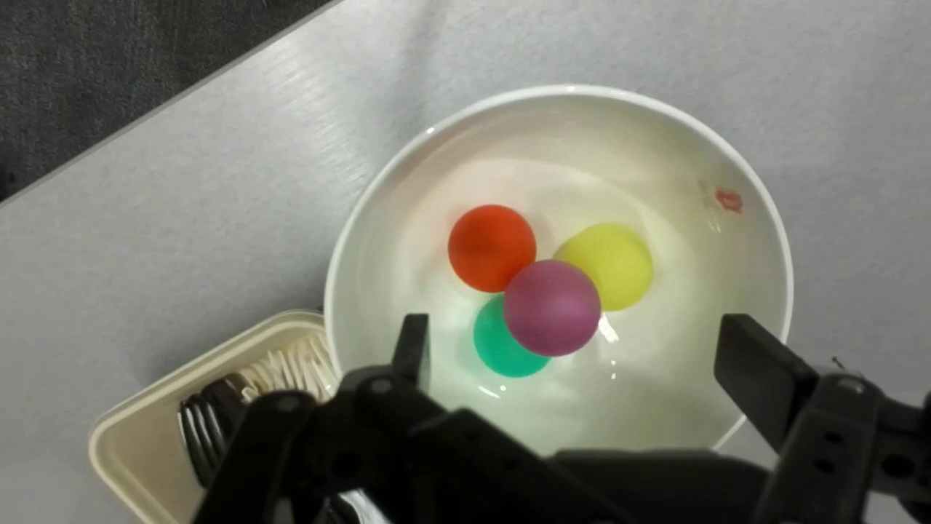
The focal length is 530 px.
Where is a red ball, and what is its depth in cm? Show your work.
Position in the image: (492, 242)
Opposite edges: (458, 276), (521, 216)
Apparent span = sqrt((521 - 458)^2 + (276 - 216)^2) = 87 px
Real span: about 4.2 cm
Depth = focal length * real span / apparent span = 530 * 4.2 / 87 = 25.6 cm
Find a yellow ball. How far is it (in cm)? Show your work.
Position in the image: (606, 249)
Opposite edges: (581, 231), (643, 295)
Apparent span = sqrt((643 - 581)^2 + (295 - 231)^2) = 89 px
Real span: about 4.2 cm
Depth = focal length * real span / apparent span = 530 * 4.2 / 89 = 25.0 cm
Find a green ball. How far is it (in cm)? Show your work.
Position in the image: (505, 357)
Opposite edges: (480, 311), (528, 375)
Apparent span = sqrt((528 - 480)^2 + (375 - 311)^2) = 80 px
Real span: about 4.1 cm
Depth = focal length * real span / apparent span = 530 * 4.1 / 80 = 27.2 cm
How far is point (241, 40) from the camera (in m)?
0.994
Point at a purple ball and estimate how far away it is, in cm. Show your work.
Position in the image: (550, 293)
Opposite edges: (517, 274), (585, 342)
Apparent span = sqrt((585 - 517)^2 + (342 - 274)^2) = 96 px
Real span: about 4.1 cm
Depth = focal length * real span / apparent span = 530 * 4.1 / 96 = 22.6 cm
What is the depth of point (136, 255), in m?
0.278
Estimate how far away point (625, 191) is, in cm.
24.7
